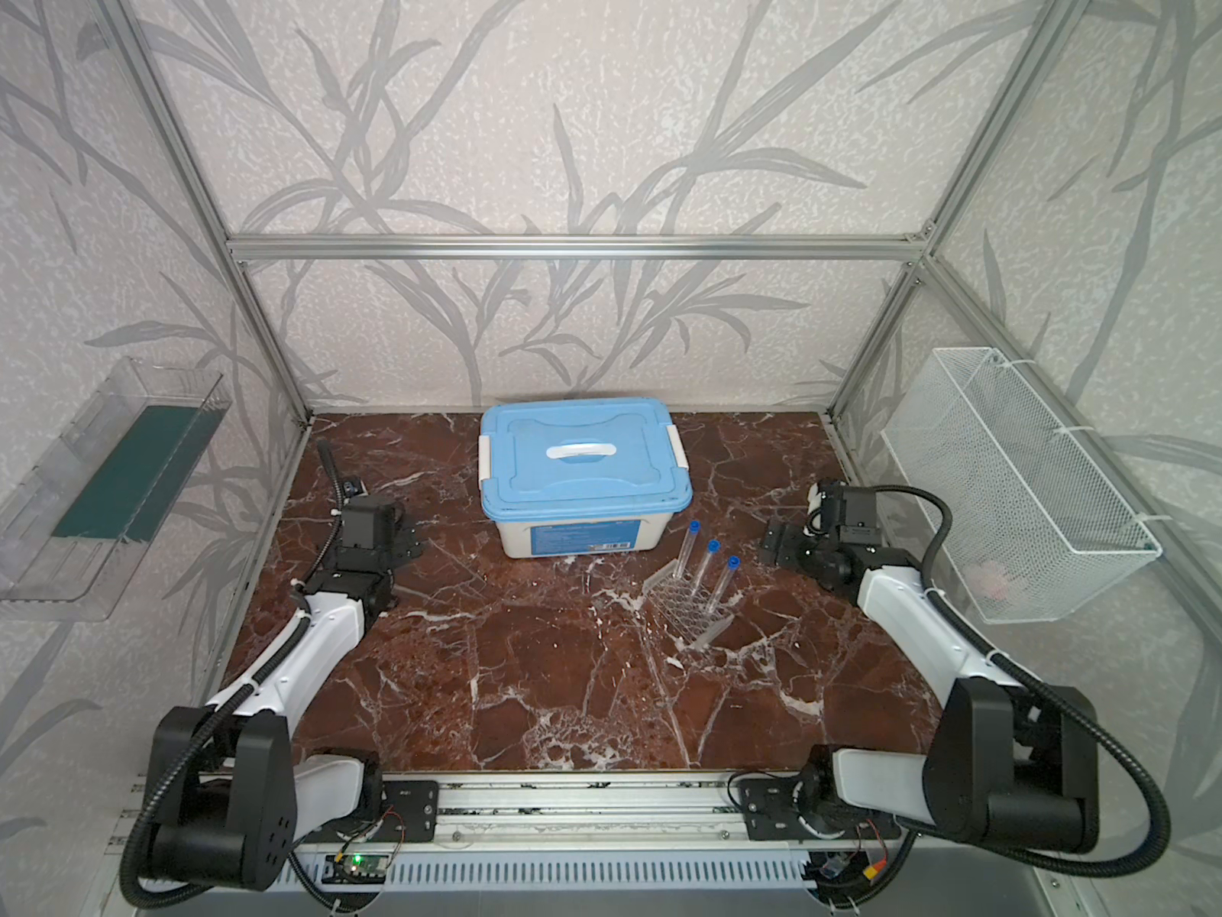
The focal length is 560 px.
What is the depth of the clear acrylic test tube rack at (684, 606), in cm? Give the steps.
Physical size: about 14.1 cm
Endpoints: (652, 574), (715, 638)
Apparent size = sqrt((715 - 652)^2 + (638 - 574)^2) = 90 px
Depth = focal length * physical size / apparent size = 560 * 14.1 / 90 = 87.7 cm
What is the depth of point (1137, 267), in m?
0.652
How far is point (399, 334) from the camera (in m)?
1.127
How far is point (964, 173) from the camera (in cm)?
86.9
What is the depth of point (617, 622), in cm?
93.3
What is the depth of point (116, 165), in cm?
74.6
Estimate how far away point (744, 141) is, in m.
0.864
